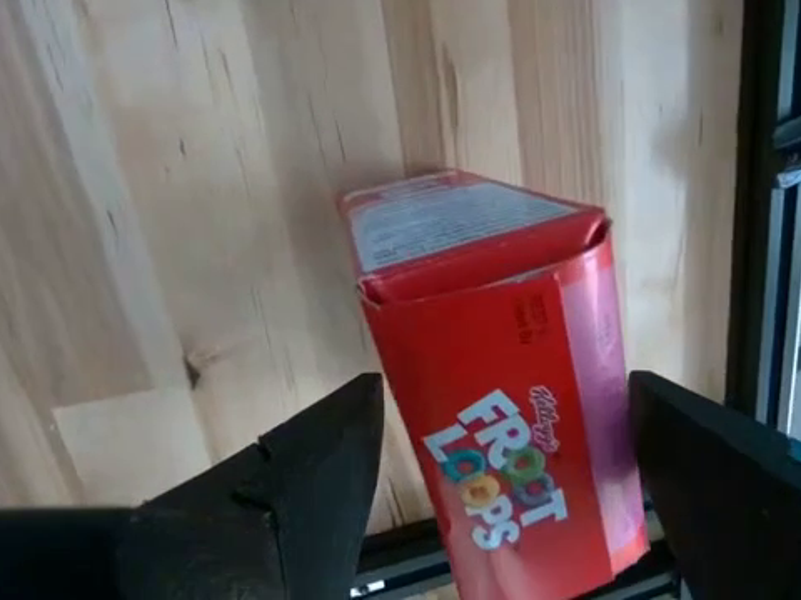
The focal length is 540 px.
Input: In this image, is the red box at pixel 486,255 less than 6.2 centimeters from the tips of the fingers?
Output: yes
